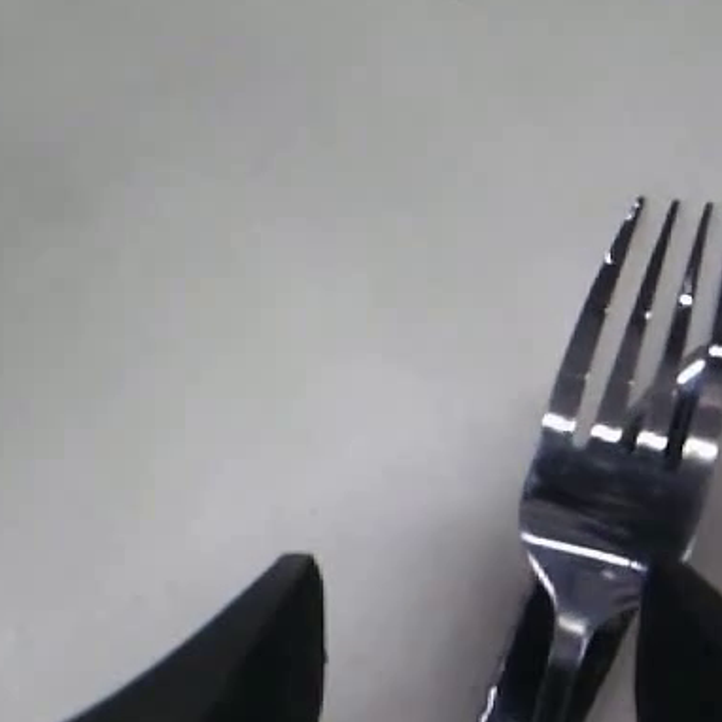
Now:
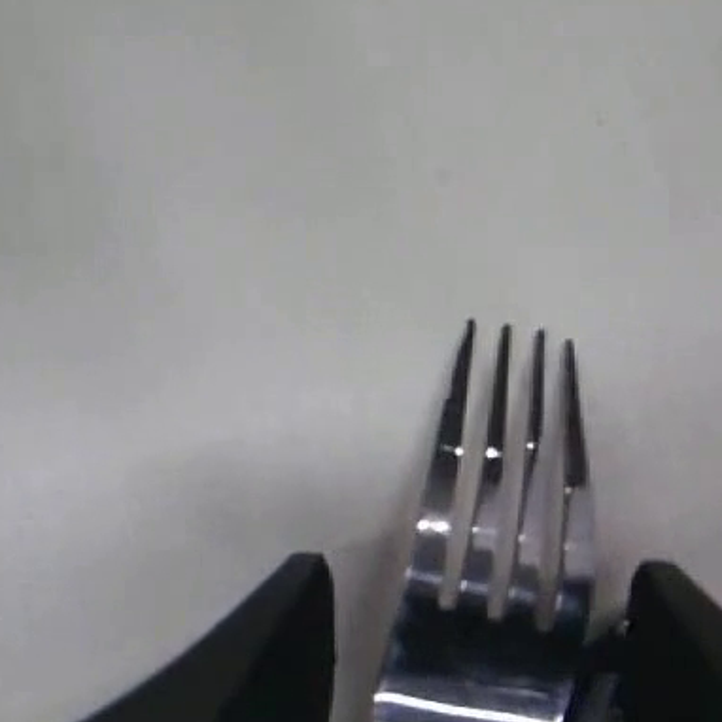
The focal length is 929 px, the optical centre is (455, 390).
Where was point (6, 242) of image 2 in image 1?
[132, 155]
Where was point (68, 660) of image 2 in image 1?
[236, 462]
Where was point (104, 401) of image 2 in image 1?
[223, 261]
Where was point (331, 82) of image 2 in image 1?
out of view
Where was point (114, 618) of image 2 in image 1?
[261, 427]
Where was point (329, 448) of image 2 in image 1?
[400, 263]
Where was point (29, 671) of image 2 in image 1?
[210, 474]
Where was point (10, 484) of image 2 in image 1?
[171, 338]
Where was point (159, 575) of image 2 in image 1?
[287, 389]
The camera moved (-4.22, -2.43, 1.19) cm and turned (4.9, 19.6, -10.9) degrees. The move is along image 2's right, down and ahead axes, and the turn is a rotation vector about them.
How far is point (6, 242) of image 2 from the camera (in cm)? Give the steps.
In image 1: (132, 155)
Lens distortion: small
Without the rotation = (132, 155) rotated by (-4.9, -19.6, 10.9) degrees = (-218, 101)
Disparity in x = -218 - 6 = -224 px
Pixels from centre = -218 - 455 = -673 px
Depth = (focal length · move right - pixels from centre · move ahead) / disparity = (929 · (-4.22) - (-673) · 1.19) / (-224) = (-3920.38 - (-800.87)) / (-224) = -3119.51 / (-224) = 13.9 cm
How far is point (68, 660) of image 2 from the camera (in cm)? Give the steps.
In image 1: (236, 462)
Lens distortion: small
Without the rotation = (236, 462) rotated by (-4.9, -19.6, 10.9) degrees = (-168, 477)
Disparity in x = -168 - 68 = -236 px
Pixels from centre = -168 - 455 = -623 px
Depth = (focal length · move right - pixels from centre · move ahead) / disparity = (929 · (-4.22) - (-623) · 1.19) / (-236) = (-3920.38 - (-741.37)) / (-236) = -3179.01 / (-236) = 13.5 cm
